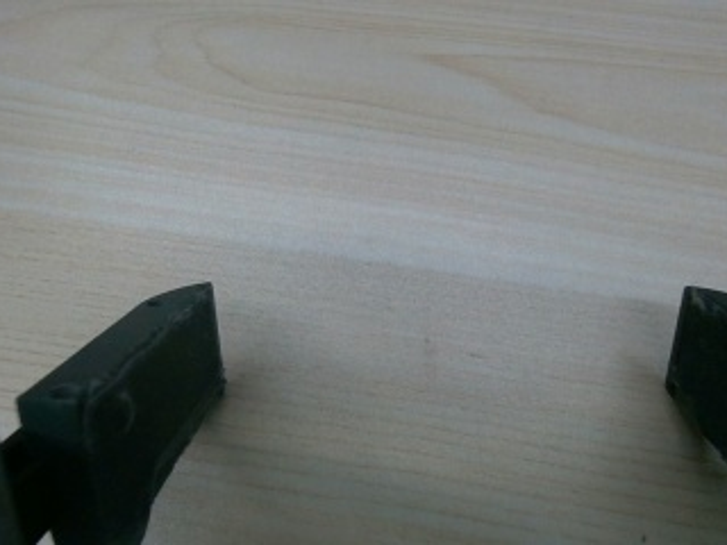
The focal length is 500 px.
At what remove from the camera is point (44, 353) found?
0.104m

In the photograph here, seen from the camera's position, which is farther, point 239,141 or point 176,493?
point 239,141

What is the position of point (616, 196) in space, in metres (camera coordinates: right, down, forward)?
(0.060, -0.018, 0.113)

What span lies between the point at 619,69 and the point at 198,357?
13.2 centimetres

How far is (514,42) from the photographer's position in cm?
14.0

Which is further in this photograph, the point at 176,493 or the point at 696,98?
the point at 696,98

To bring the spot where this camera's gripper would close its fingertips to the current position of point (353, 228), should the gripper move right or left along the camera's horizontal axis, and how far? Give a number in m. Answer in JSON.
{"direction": "left", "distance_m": 0.019}

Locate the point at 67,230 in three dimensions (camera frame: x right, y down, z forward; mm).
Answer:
(-68, -10, 118)

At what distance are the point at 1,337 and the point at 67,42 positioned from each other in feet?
0.305

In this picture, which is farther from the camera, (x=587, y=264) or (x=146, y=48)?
(x=146, y=48)

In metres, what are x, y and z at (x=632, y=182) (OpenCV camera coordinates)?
(0.065, -0.022, 0.114)

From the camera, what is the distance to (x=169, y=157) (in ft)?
0.416

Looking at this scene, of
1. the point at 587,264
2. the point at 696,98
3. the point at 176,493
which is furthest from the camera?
the point at 696,98

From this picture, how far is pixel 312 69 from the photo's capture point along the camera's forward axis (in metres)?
0.139

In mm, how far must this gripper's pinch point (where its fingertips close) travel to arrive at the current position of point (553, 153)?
48

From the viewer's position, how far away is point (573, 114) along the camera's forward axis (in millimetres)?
126

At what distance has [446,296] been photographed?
0.341ft

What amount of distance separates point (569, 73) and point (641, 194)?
4.3 centimetres

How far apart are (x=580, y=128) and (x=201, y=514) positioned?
12.0cm

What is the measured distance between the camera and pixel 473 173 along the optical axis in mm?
119

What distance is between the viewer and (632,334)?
0.319 ft

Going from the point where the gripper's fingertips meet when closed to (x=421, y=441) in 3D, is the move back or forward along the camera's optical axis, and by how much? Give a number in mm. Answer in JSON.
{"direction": "back", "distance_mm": 21}

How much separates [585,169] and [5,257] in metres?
0.136

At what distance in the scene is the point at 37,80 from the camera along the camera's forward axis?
14.3cm

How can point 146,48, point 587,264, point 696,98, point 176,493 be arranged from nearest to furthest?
point 176,493 → point 587,264 → point 696,98 → point 146,48

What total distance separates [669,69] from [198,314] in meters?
0.139

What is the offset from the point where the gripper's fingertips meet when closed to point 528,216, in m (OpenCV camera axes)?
(0.021, -0.019, 0.000)
